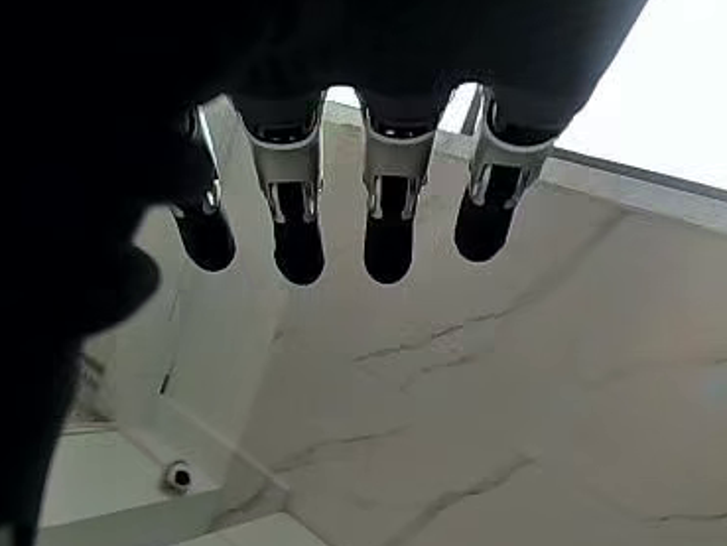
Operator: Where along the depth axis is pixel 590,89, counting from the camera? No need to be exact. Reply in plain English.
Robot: The distance from the camera to pixel 590,89 is 4 in.
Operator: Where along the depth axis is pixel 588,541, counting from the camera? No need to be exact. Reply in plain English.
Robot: The distance from the camera to pixel 588,541 is 50 in.
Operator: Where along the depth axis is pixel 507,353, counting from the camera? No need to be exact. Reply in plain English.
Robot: The distance from the camera to pixel 507,353 is 54 in.
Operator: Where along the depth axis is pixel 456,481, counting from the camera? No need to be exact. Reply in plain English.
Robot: The distance from the camera to pixel 456,481 is 55 in.
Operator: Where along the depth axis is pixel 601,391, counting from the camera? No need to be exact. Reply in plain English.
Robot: The distance from the camera to pixel 601,391 is 51 in.
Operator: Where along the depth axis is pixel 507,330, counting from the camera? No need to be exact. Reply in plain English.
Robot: The distance from the camera to pixel 507,330 is 54 in.
